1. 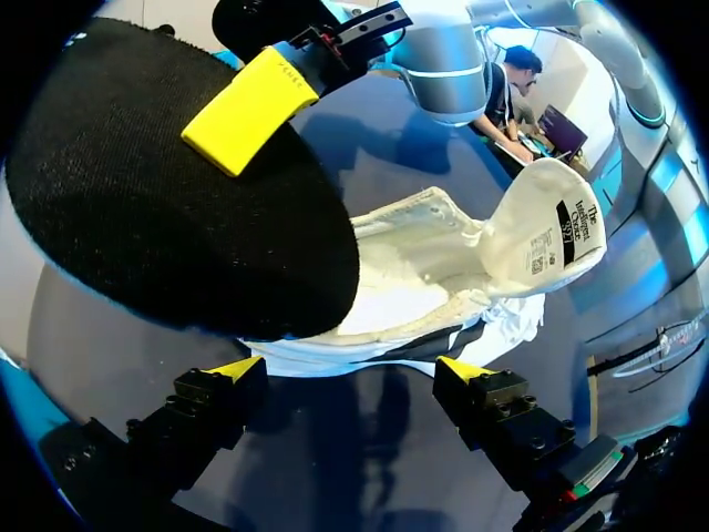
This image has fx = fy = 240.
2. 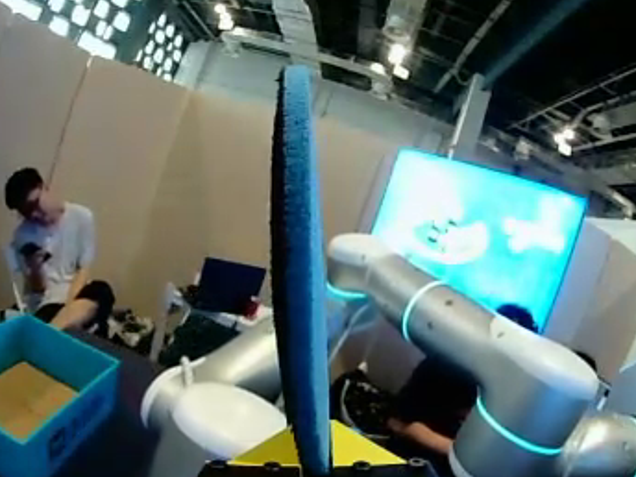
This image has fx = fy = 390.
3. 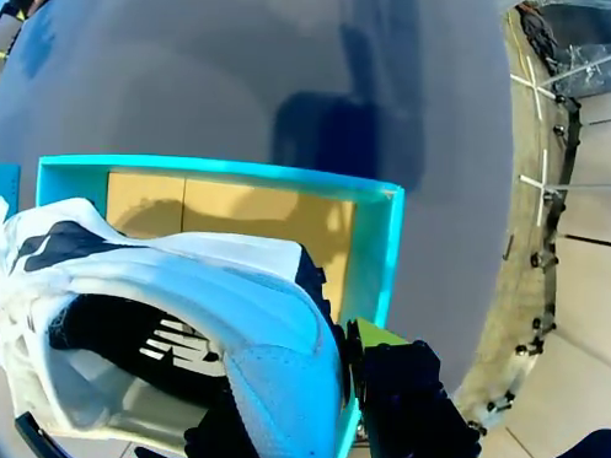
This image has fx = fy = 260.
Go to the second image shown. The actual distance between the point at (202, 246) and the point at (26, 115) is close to 1.496 m.
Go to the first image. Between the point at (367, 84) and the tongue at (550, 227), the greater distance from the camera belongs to the point at (367, 84).
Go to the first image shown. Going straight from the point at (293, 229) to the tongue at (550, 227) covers 0.125 m.
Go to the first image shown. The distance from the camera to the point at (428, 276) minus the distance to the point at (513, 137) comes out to -0.833 m.
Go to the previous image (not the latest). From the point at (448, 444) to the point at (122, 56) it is 7.013 m.
